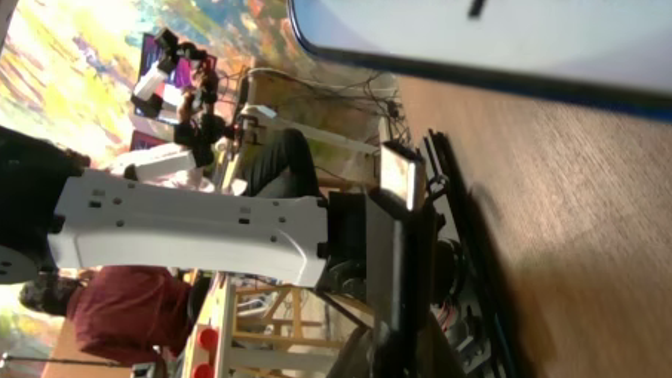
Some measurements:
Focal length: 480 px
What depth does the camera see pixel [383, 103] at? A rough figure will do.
Pixel [383, 103] has a depth from the camera of 260 centimetres.

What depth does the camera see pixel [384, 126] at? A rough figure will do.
Pixel [384, 126] has a depth from the camera of 258 centimetres.

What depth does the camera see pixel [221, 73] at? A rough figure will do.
Pixel [221, 73] has a depth from the camera of 254 centimetres.

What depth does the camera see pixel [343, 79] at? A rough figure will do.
Pixel [343, 79] has a depth from the camera of 258 centimetres.

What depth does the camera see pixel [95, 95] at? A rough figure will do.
Pixel [95, 95] has a depth from the camera of 256 centimetres.

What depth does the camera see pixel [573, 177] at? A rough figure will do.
Pixel [573, 177] has a depth from the camera of 38 centimetres.

